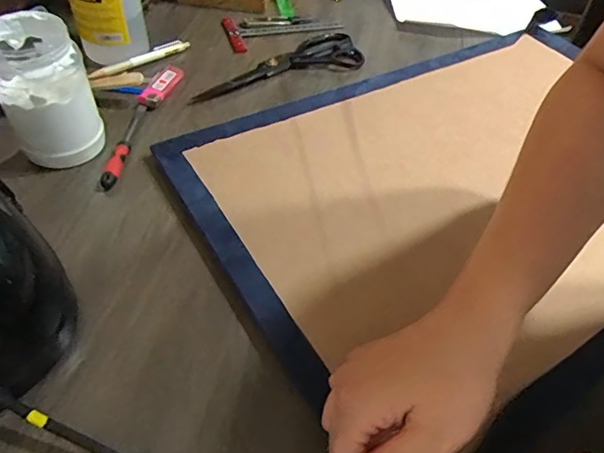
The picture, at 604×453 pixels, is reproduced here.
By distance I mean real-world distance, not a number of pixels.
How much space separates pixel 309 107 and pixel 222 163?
133mm

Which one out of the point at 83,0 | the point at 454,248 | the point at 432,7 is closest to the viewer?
the point at 454,248

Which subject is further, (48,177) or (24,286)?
(48,177)

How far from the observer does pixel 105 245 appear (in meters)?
0.425

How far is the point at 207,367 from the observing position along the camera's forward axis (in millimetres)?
357

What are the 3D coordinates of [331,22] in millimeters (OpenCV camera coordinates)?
(43, -302, 710)

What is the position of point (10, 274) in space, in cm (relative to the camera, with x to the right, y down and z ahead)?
(-20.8, 3.4, 35.6)

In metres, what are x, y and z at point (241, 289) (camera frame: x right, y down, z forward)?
(-0.049, 0.050, 0.397)

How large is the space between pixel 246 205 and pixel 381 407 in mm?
248

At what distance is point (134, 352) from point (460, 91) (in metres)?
0.475

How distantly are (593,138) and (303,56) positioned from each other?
1.346 ft

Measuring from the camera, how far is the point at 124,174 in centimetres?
48.0

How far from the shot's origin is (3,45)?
1.436ft

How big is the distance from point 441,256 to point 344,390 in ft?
0.617

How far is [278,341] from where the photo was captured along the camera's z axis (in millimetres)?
367

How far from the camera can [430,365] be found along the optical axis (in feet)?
0.851

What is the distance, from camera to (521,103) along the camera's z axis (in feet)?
1.888

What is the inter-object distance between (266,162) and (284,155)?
0.022 metres

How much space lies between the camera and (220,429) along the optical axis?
1.087ft

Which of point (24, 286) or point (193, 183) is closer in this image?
point (24, 286)

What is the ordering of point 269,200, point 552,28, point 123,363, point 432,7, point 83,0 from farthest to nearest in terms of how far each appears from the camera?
1. point 432,7
2. point 552,28
3. point 83,0
4. point 269,200
5. point 123,363

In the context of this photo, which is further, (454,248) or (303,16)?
(303,16)

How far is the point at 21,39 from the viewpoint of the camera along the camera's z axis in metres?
0.442
